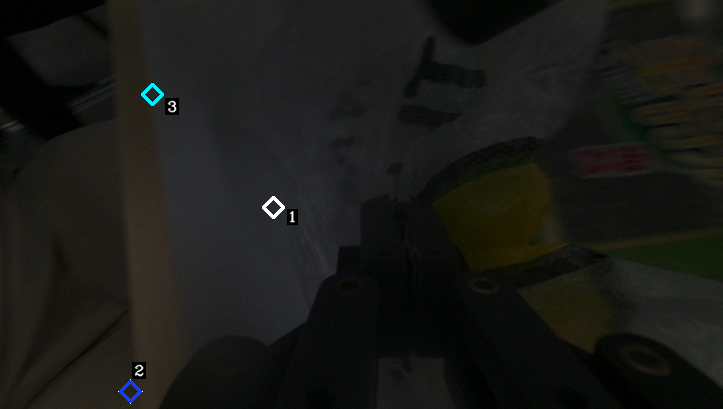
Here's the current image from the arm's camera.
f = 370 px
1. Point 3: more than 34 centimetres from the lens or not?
No.
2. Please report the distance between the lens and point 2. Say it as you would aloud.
Twenty-four centimetres.
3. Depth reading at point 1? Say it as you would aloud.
Fourteen centimetres.
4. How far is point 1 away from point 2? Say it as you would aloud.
Nineteen centimetres.
